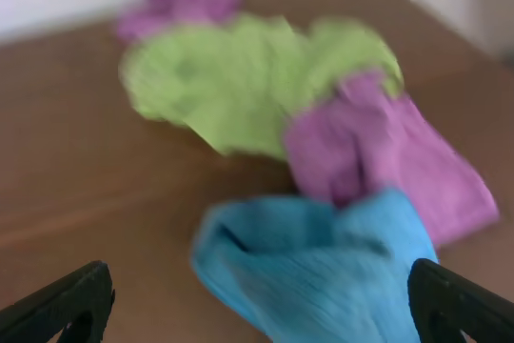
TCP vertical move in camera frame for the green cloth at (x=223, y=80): up
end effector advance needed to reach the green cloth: 0.263 m
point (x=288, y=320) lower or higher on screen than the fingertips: lower
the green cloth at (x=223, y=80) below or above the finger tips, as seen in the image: above
